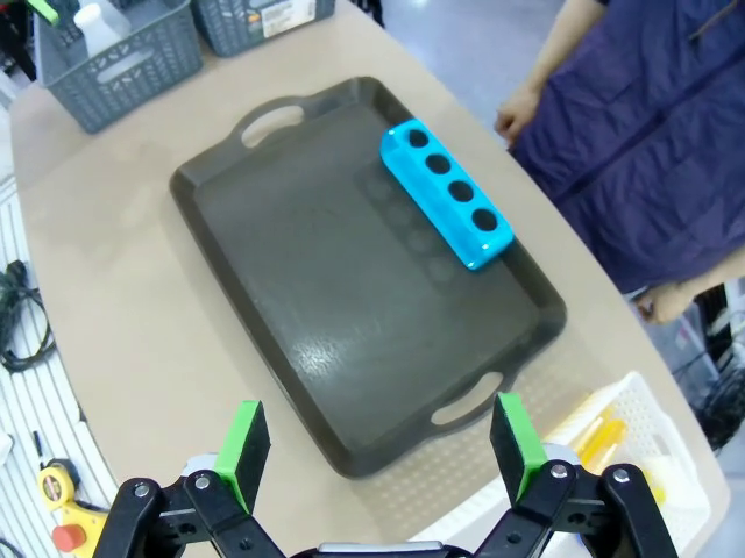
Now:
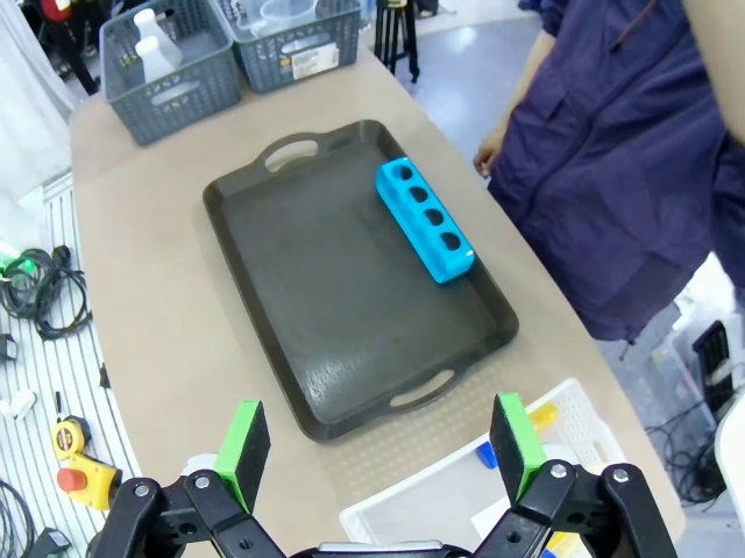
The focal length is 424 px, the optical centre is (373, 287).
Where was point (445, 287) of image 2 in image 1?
[478, 274]
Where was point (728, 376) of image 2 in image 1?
[727, 324]
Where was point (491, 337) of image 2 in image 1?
[536, 328]
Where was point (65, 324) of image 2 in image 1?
[31, 352]
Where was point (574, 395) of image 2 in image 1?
[634, 388]
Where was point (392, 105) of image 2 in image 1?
[385, 59]
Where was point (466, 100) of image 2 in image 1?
[436, 53]
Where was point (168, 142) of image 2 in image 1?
[121, 125]
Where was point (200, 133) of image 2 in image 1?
[159, 110]
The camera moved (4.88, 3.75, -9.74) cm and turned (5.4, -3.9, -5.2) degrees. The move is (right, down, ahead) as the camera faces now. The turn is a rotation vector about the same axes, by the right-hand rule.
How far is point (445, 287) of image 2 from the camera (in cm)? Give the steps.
In image 1: (478, 274)
Lens distortion: small
Corrected for the turn = (478, 274) rotated by (-5.4, 3.9, 5.2) degrees = (508, 325)
Parallax in x = 508 − 445 = 63 px
Pixels from centre = 508 − 373 = 135 px
Depth = (focal length × move right − pixels from centre × move ahead) / parallax = (424 × 4.88 − 135 × (-9.74)) / 63 = (2069.12 − (-1314.9)) / 63 = 3384.02 / 63 = 53.7 cm
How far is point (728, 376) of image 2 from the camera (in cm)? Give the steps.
In image 1: (727, 324)
Lens distortion: too large to triangulate
Depth ≈ 120.0 cm
